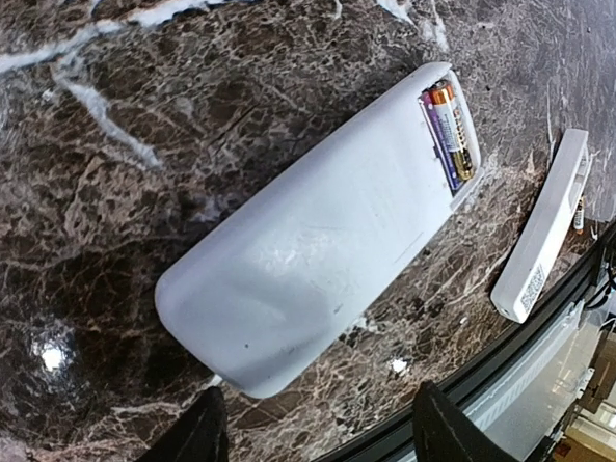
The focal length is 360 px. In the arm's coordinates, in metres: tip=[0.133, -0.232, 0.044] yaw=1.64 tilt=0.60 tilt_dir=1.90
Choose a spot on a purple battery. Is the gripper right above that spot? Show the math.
Purple battery: at (427, 104)
Going straight down, the gripper lands at: (294, 374)
Gap right in the picture ≈ 0.055 m
Gap up in the picture ≈ 0.081 m
Picture right, in the arm's axes = (cos(yaw), sin(yaw)) = (cos(1.64), sin(1.64)) = (-0.069, 0.998)
Picture up, in the arm's axes = (-sin(yaw), cos(yaw)) = (-0.998, -0.069)
Move = gap right × picture right + gap up × picture up = 0.055 × (-0.069, 0.998) + 0.081 × (-0.998, -0.069) = (-0.085, 0.049) m
Target = tip + move = (0.133, -0.232) + (-0.085, 0.049) = (0.048, -0.183) m
Length of the move = √((-0.085)² + 0.049²) = 0.098 m
Lined up (within 0.02 m)? 0.098 ≥ 0.02, so no
